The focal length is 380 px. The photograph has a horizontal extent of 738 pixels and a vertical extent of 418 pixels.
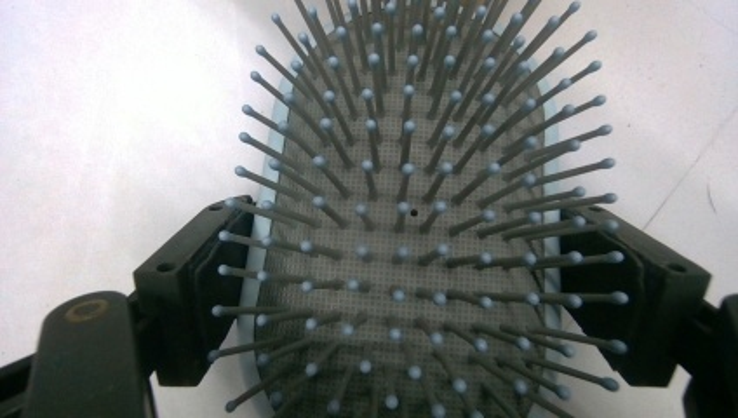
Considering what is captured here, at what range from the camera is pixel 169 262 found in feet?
0.19

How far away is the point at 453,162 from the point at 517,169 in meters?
0.01

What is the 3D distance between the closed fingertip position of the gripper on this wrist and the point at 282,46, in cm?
6.7

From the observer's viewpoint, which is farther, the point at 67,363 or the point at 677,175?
the point at 677,175

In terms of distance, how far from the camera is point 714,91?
11.3cm

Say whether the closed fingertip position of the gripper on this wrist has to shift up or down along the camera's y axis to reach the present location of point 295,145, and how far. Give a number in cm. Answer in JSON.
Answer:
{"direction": "up", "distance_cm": 2.1}

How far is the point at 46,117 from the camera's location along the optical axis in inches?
4.36

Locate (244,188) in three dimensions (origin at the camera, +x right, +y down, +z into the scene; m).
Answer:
(-0.035, -0.006, 0.106)

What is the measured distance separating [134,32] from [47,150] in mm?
44

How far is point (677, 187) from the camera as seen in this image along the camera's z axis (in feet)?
0.35

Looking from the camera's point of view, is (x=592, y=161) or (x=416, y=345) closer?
(x=416, y=345)

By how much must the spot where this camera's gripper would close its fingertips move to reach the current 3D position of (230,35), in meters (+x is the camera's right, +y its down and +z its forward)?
(-0.052, -0.060, 0.004)

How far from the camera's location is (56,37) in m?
0.12

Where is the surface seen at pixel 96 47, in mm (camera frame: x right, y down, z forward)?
(-84, -50, 116)

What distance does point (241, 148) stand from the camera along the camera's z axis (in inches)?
4.29

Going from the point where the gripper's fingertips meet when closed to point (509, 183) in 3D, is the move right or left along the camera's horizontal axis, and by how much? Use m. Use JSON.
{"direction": "right", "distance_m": 0.022}

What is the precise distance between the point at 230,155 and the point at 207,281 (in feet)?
0.18

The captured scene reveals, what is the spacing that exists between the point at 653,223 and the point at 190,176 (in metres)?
0.13

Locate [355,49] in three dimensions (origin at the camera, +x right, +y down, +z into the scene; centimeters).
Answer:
(-0.3, -4.1, 9.7)

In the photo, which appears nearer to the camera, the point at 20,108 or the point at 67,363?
the point at 67,363

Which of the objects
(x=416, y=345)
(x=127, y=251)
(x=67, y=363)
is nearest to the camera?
(x=67, y=363)

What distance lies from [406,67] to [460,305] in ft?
0.18

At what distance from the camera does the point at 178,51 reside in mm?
115

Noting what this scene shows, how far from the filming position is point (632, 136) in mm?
110

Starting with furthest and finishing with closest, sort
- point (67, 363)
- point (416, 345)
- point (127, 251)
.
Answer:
point (127, 251) → point (416, 345) → point (67, 363)

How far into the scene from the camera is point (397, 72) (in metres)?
0.09

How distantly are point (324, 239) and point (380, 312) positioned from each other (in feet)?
0.06
